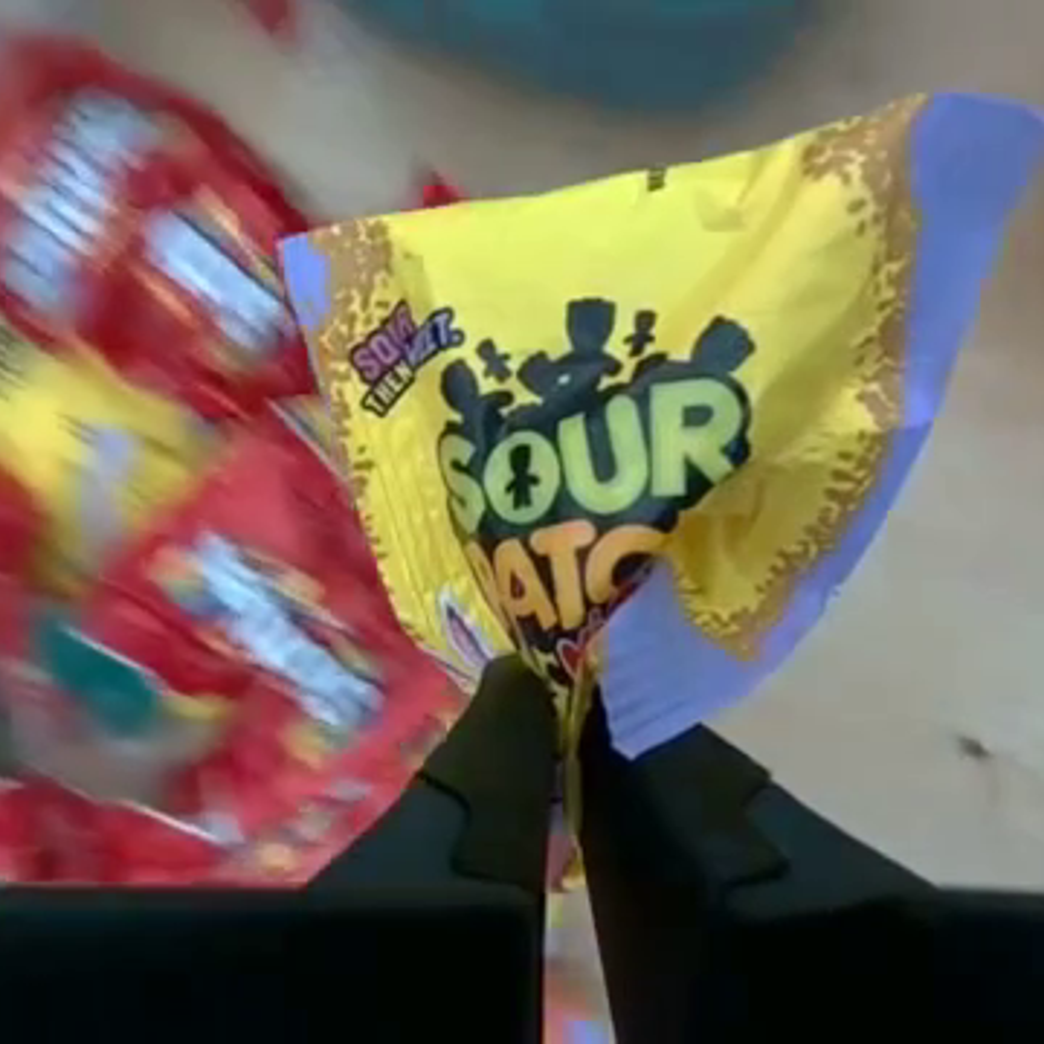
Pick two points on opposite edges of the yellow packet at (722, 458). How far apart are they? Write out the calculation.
Physical size ~ 4.5 cm
Endpoints: (659, 169), (769, 670)
Size in the image = sqrt((769 - 659)**2 + (670 - 169)**2) = 513 px
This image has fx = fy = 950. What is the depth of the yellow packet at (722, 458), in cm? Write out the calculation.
Depth = focal length * physical size / size in the image = 950 * 4.5 / 513 = 8.3 cm
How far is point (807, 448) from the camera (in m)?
0.08
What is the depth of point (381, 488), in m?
0.10
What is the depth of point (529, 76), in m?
0.23
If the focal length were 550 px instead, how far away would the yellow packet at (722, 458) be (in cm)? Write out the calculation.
Depth = focal length * physical size / size in the image = 550 * 4.5 / 513 = 4.8 cm
